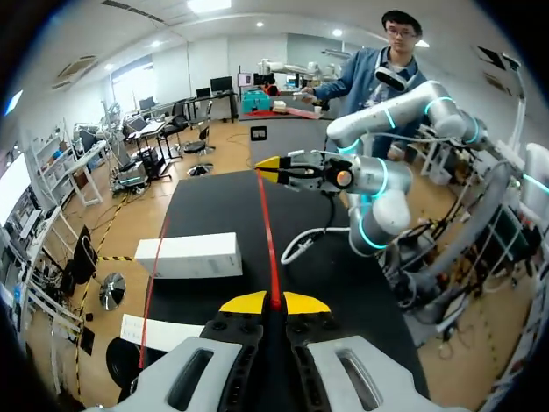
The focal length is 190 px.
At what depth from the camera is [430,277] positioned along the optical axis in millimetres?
799

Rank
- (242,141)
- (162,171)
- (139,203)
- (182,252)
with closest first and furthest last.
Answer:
1. (182,252)
2. (139,203)
3. (162,171)
4. (242,141)

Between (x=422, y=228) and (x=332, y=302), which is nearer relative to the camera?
(x=332, y=302)

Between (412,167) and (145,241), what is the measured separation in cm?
379.0

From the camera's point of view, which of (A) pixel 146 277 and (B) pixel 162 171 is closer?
(A) pixel 146 277

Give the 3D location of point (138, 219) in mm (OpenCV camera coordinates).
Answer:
(-1564, 139, 1710)

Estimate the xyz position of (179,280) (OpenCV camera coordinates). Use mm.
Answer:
(-267, 204, 440)

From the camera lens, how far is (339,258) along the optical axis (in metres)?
0.502

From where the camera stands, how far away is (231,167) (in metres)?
2.537

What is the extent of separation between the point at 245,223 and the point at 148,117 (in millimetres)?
5232

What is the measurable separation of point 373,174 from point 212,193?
1.961 ft

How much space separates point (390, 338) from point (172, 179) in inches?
107.51

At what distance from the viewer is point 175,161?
9.058ft

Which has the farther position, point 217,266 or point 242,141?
point 242,141

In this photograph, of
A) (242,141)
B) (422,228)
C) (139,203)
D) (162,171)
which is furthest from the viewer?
(242,141)

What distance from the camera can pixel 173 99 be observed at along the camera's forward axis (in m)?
4.017

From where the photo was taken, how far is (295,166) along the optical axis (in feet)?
1.147

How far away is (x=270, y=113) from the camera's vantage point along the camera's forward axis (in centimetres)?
171.8

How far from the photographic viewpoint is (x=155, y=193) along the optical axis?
6.803 ft

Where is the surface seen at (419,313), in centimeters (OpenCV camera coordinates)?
(86.9, 63.4, 71.2)

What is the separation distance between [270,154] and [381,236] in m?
1.632

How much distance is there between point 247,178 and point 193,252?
49.2 cm

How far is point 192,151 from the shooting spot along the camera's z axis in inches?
82.54
